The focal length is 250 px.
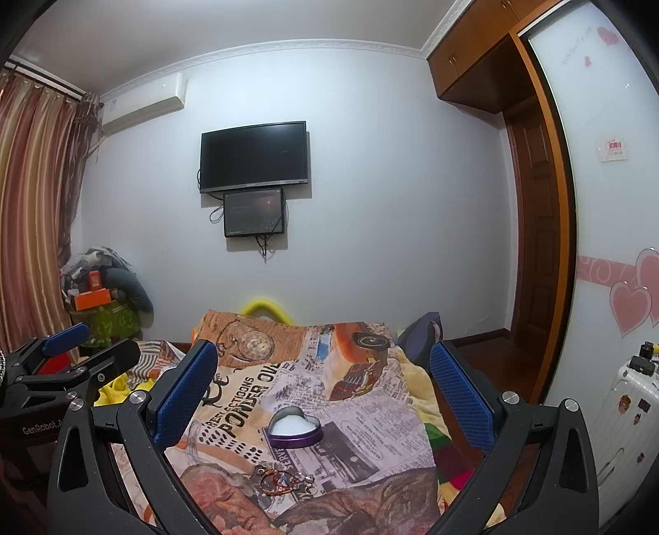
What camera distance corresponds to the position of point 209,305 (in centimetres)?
166.8

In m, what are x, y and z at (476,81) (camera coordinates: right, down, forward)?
(1.083, -1.329, 1.134)

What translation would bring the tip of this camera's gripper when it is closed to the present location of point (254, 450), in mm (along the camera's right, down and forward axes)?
(-121, 284, 235)

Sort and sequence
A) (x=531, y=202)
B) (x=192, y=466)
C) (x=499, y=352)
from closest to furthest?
(x=192, y=466) → (x=531, y=202) → (x=499, y=352)

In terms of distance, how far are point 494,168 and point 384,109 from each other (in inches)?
40.90

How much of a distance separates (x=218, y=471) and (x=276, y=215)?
1.426m

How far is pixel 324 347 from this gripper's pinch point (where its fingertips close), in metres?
0.839

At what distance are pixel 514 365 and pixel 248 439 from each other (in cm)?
191.3

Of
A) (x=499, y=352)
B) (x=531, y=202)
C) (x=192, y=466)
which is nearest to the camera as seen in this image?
(x=192, y=466)

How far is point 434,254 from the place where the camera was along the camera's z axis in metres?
1.705

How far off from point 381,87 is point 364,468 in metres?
2.114

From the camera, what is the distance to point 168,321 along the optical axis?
1.665 metres

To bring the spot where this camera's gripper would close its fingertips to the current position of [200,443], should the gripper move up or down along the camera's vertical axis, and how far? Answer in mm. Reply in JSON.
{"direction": "down", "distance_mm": 262}

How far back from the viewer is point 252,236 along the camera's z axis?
1612mm

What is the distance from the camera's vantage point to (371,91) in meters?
1.510

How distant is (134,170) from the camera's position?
148.9 cm

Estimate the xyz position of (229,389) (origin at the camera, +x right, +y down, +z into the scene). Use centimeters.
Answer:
(-21.7, 27.9, 53.5)

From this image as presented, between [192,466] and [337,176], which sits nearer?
[192,466]

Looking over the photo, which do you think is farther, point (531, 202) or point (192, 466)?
point (531, 202)

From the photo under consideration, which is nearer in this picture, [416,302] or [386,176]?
[386,176]

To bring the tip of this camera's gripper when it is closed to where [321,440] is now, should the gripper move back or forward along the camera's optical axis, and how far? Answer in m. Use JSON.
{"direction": "forward", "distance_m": 0.268}

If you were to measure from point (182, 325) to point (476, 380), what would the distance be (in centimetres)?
196.6

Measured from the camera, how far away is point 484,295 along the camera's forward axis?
1.790 meters

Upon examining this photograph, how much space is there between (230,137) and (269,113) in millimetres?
328

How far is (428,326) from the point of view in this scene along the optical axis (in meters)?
1.510

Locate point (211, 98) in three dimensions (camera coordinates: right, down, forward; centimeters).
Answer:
(-81.9, -130.8, 145.0)

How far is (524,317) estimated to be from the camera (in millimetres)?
1586
